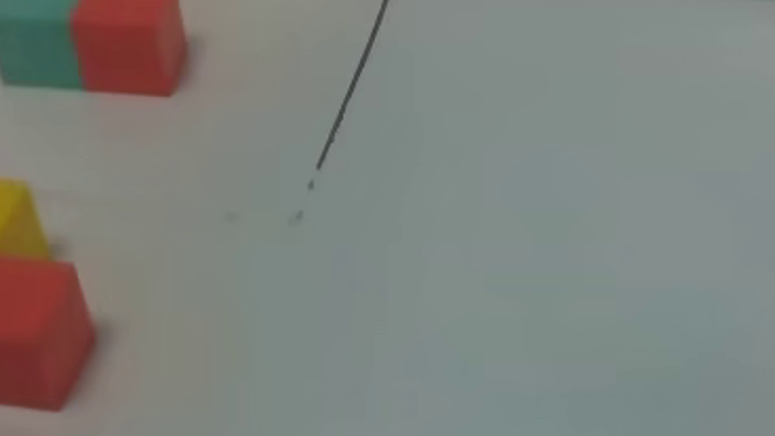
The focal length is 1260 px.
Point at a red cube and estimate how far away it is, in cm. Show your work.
Position in the image: (129, 34)
Opposite edges: (72, 35), (184, 35)
Size in the image = 184 − 72 = 112 px
Real size ≈ 5.0 cm
Distance = focal length × real size ÷ size in the image = 1260 × 5.0 ÷ 112 = 56.2 cm
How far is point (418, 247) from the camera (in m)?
0.53
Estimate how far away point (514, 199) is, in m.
0.55
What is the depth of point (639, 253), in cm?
52.6
